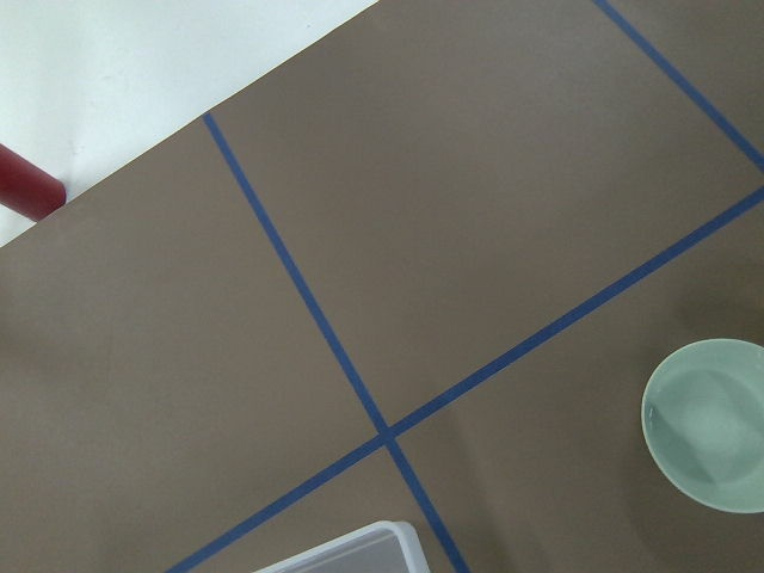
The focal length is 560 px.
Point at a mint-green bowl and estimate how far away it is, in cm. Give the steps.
Location: (704, 394)
Edges: (703, 342), (703, 503)
Size in pixels = 503 - 342 = 161 px
Real size: about 11.7 cm
Distance = focal length * real size / size in pixels = 560 * 11.7 / 161 = 40.7 cm
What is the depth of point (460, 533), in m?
0.44
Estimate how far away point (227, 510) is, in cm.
48.0
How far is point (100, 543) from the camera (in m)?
0.49
